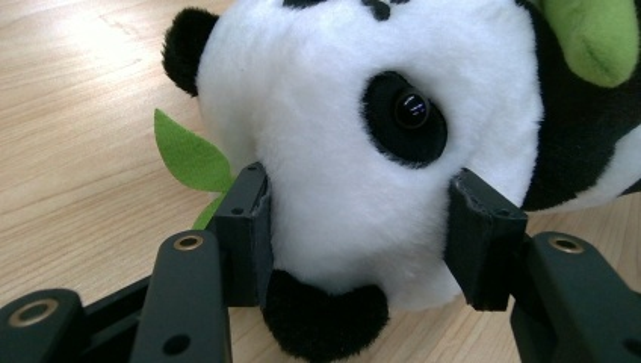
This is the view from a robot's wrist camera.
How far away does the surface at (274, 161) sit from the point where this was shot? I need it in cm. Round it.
8 cm
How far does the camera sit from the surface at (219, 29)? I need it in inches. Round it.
4 in
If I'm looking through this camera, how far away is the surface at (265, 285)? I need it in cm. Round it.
8 cm
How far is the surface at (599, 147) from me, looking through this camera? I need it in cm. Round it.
11 cm
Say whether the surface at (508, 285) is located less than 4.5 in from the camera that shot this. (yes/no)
yes
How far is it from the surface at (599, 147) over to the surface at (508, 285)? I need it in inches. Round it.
3 in
